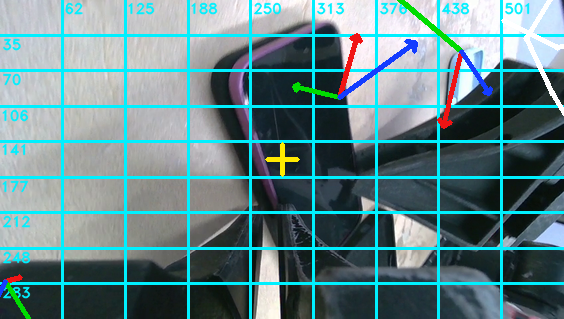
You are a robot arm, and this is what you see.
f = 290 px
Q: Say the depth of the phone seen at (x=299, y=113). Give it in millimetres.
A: approximately 141 millimetres
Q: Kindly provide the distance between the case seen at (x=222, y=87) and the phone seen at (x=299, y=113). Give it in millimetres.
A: approximately 40 millimetres
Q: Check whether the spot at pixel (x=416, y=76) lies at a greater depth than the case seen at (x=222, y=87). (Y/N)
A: Y
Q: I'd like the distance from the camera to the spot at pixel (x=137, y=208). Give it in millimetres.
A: approximately 117 millimetres
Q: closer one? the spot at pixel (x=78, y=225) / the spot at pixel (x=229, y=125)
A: the spot at pixel (x=78, y=225)
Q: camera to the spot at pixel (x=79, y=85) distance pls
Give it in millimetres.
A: approximately 95 millimetres
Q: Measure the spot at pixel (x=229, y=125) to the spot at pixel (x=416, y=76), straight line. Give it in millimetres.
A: approximately 196 millimetres
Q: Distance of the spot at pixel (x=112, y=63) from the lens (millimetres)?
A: approximately 100 millimetres
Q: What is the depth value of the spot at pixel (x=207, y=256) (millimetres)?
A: approximately 81 millimetres
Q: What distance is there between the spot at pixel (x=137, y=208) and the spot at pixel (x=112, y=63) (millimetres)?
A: approximately 56 millimetres
